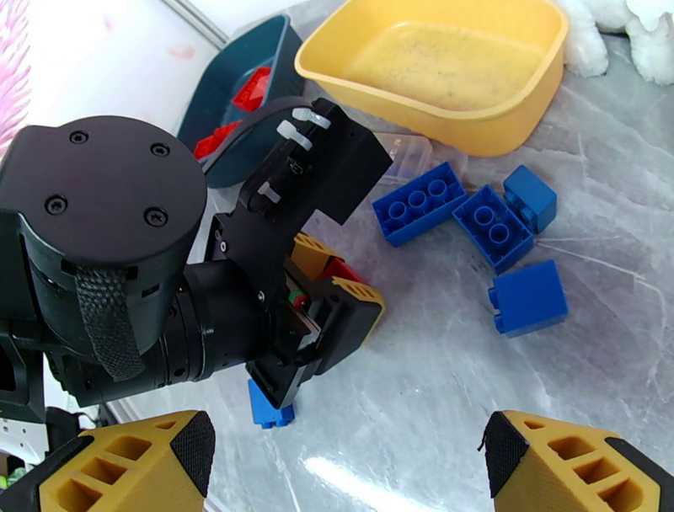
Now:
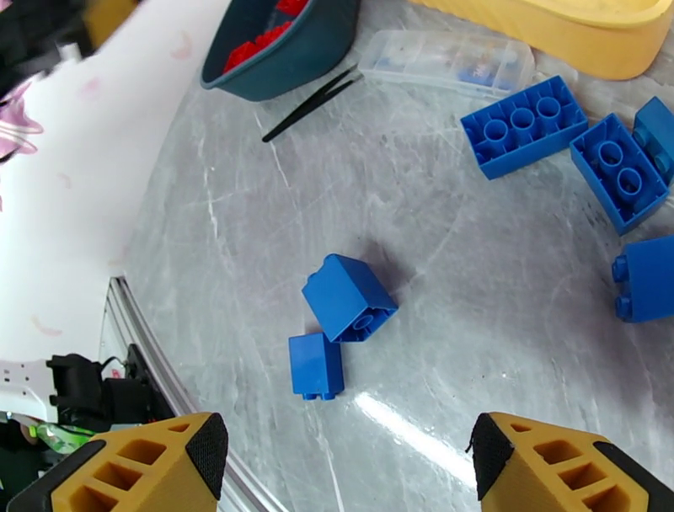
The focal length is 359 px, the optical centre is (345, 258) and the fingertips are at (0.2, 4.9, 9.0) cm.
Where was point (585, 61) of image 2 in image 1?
[471, 146]
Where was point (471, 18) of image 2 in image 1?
[386, 117]
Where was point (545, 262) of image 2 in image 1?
[440, 302]
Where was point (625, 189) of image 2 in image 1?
[495, 240]
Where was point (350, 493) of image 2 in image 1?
[307, 505]
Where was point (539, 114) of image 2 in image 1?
[430, 193]
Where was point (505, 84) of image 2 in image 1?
[407, 173]
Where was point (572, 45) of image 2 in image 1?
[458, 135]
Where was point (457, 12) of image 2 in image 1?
[375, 113]
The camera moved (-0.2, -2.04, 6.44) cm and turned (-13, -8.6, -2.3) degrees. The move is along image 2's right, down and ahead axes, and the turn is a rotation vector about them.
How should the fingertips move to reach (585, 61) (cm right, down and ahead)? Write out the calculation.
In image 1: (471, 146)
Lens distortion: too large to triangulate
Depth ≈ 12.9 cm
Right of the camera ≈ 12.6 cm
Down from the camera ≈ -10.3 cm
Offset = (right, down, depth) - fingertips = (12.6, -10.3, 12.9) - (0.2, 4.9, 9.0) = (12.4, -15.2, 3.9) cm
Would the fingertips close on that exact spot? no
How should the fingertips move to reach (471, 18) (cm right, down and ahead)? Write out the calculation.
In image 1: (386, 117)
Lens distortion: too large to triangulate
Depth ≈ 18.3 cm
Right of the camera ≈ 8.4 cm
Down from the camera ≈ -16.0 cm
Offset = (right, down, depth) - fingertips = (8.4, -16.0, 18.3) - (0.2, 4.9, 9.0) = (8.2, -20.9, 9.3) cm
Would the fingertips close on that exact spot? no
